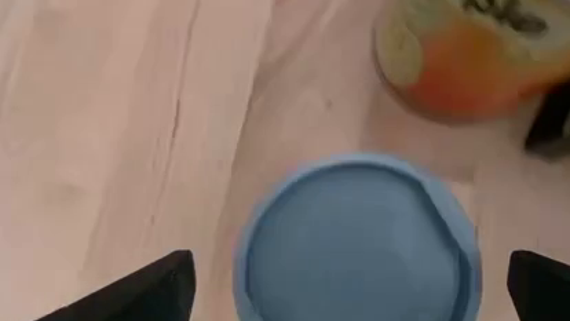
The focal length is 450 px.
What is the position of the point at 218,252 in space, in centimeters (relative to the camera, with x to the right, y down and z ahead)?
(-2.5, 3.6, 17.2)

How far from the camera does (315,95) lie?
6.97 inches

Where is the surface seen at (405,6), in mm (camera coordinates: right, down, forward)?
(33, -42, 122)

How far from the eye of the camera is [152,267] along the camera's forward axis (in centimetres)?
9.4

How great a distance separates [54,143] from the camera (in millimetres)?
182

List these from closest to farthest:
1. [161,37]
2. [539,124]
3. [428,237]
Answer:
[428,237] → [539,124] → [161,37]

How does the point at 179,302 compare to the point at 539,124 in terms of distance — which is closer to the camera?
the point at 179,302

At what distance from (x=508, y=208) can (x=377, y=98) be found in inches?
2.63

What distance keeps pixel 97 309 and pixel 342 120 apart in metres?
0.12

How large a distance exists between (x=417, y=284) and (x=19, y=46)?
0.581ft

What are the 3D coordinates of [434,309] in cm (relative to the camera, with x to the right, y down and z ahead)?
(4.0, 3.9, 11.3)

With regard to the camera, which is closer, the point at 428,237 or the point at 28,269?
the point at 428,237

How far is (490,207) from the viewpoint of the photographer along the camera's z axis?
0.547 ft

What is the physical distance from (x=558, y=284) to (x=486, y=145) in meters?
0.10

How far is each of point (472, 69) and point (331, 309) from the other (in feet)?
0.24

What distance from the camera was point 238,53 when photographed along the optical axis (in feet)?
0.59

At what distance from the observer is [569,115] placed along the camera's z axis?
5.69 inches

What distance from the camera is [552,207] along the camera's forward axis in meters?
0.17

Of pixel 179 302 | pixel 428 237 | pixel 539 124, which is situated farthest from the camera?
pixel 539 124

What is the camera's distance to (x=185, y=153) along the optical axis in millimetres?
178

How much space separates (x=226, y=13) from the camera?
0.603 ft

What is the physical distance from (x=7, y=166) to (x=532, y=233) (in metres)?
0.21

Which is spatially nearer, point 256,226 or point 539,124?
point 256,226
